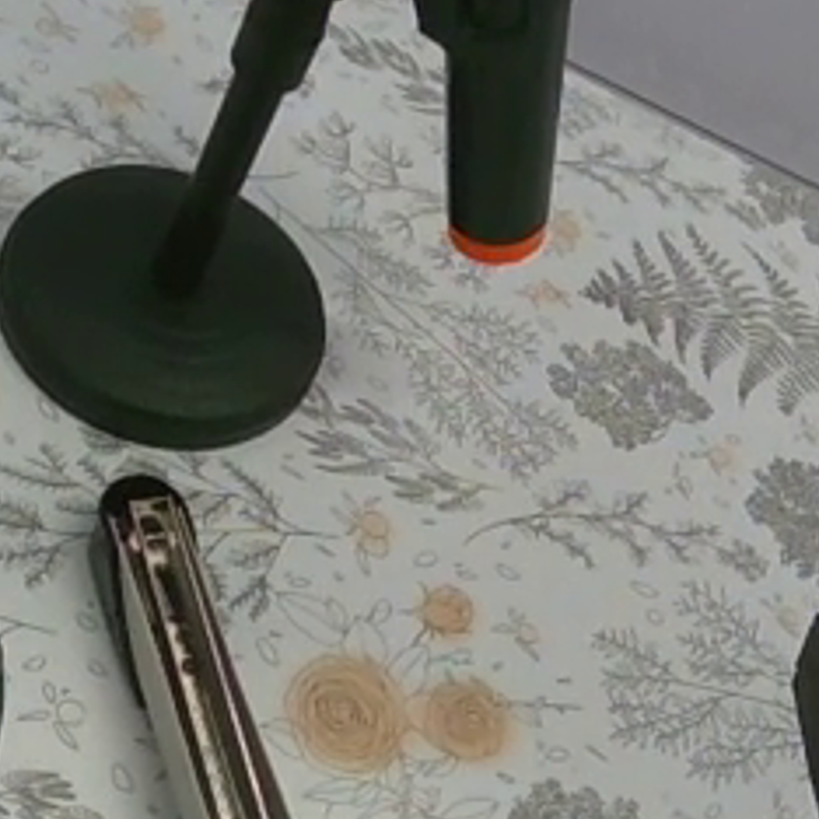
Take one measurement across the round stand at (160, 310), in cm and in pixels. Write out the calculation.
Actual size ≈ 11.0 cm
Opposite edges: (9, 239), (309, 381)
Size in pixels = √((309 − 9)² + (381 − 239)²) = 332 px
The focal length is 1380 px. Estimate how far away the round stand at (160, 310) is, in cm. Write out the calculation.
Distance from the camera = focal length × actual size / size in pixels = 1380 × 11.0 / 332 = 45.7 cm
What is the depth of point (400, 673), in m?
0.443
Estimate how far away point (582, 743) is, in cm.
45.6
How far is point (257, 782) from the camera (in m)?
0.373
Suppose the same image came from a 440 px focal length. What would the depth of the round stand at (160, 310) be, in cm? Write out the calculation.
Distance from the camera = focal length × actual size / size in pixels = 440 × 11.0 / 332 = 14.6 cm
